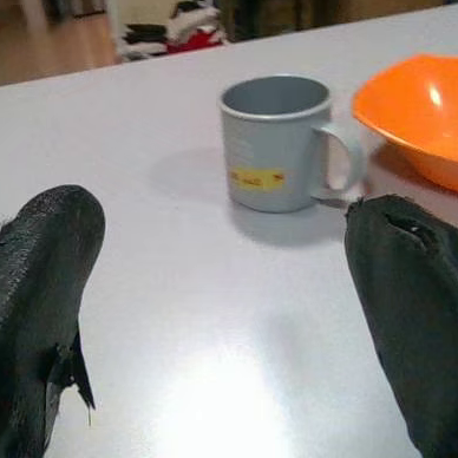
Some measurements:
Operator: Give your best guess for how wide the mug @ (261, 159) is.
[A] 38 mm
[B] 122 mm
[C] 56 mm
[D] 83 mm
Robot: [D]
